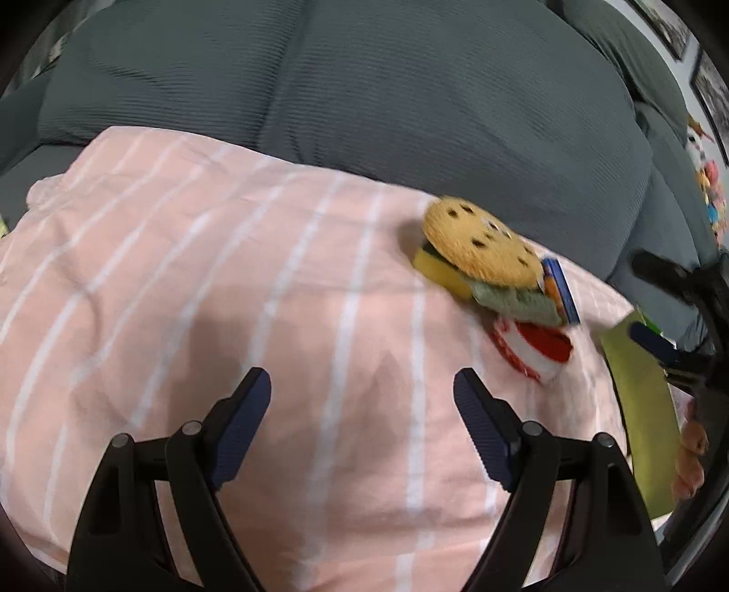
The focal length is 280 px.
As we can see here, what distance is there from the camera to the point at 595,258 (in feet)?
1.250

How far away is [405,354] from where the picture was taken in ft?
0.661

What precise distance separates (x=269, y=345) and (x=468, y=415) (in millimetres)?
130

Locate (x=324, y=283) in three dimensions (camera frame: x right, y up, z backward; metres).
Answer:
(-0.032, 0.012, -0.223)

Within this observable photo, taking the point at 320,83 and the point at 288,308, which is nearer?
the point at 288,308

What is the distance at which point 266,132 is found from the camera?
0.316 meters

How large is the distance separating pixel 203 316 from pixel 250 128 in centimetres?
28.6

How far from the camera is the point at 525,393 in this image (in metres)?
0.203

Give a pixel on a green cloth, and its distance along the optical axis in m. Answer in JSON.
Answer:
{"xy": [520, 303], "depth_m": 0.198}

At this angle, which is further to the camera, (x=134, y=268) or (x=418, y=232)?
(x=418, y=232)

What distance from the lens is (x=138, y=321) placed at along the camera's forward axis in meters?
0.150

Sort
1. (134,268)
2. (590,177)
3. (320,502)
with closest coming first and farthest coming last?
(320,502)
(134,268)
(590,177)

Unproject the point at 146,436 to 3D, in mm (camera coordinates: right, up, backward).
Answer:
(-125, -79, -109)

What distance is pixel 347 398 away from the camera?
0.168 metres

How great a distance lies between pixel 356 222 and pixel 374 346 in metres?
0.152

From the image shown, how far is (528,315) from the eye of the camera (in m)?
0.197

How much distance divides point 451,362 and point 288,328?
0.412 ft

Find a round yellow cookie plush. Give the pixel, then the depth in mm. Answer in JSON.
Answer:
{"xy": [479, 244], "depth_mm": 217}

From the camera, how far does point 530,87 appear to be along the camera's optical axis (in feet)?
0.779
